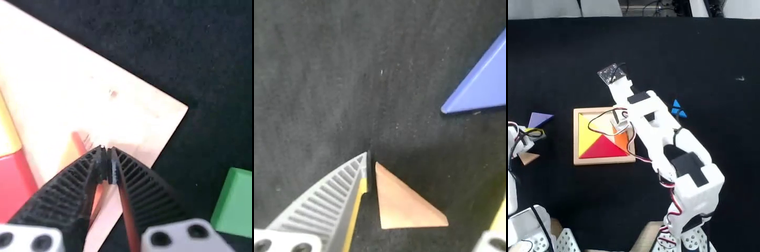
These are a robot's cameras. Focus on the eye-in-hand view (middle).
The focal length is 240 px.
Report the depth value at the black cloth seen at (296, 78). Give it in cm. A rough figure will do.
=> The black cloth seen at (296, 78) sits about 11 centimetres away.
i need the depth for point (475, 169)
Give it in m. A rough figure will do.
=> It's roughly 0.13 metres from the lens.
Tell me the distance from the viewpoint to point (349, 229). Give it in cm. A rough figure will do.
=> 9 centimetres, roughly.
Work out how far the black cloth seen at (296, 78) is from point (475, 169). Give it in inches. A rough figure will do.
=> Roughly 4 inches.
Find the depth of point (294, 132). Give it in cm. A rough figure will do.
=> I'd estimate 12 centimetres.
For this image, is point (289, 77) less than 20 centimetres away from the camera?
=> yes
